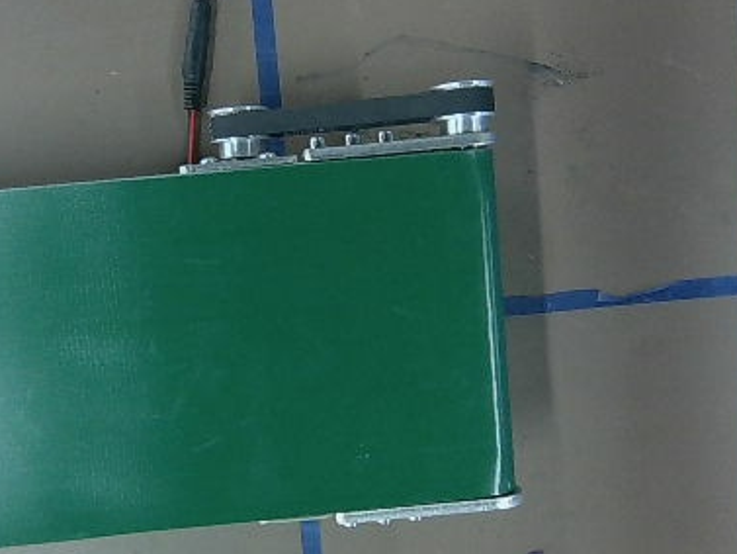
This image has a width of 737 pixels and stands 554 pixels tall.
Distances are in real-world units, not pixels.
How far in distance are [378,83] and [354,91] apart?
0.012 metres

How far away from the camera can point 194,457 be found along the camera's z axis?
0.382 meters

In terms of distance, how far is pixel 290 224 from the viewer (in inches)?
15.01

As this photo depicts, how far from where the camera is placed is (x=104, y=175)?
0.432 m

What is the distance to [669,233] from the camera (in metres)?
0.464

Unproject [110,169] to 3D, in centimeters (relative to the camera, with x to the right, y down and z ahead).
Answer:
(-12.5, -5.2, 43.2)

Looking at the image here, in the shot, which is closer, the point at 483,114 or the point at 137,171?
the point at 483,114

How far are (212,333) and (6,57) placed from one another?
17.1cm

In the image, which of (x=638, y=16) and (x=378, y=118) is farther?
(x=638, y=16)

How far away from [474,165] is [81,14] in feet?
0.657

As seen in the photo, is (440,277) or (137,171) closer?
(440,277)

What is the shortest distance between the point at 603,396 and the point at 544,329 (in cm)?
4.6

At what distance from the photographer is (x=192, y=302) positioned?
0.380 meters

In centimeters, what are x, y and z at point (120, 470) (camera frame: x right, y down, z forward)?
(-10.7, 8.3, 37.9)

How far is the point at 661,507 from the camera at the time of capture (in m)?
0.474

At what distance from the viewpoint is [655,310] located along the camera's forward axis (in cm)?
46.6

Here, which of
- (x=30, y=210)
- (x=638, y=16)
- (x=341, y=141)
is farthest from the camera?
(x=638, y=16)

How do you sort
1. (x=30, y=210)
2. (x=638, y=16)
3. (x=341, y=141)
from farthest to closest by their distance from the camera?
(x=638, y=16) → (x=341, y=141) → (x=30, y=210)

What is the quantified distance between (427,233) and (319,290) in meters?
0.052

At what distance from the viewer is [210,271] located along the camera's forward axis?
1.246 feet

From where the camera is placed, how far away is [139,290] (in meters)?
0.377

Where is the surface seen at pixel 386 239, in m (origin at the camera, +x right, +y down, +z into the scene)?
(0.007, -0.016, 0.386)

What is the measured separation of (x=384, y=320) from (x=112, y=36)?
18.9 centimetres
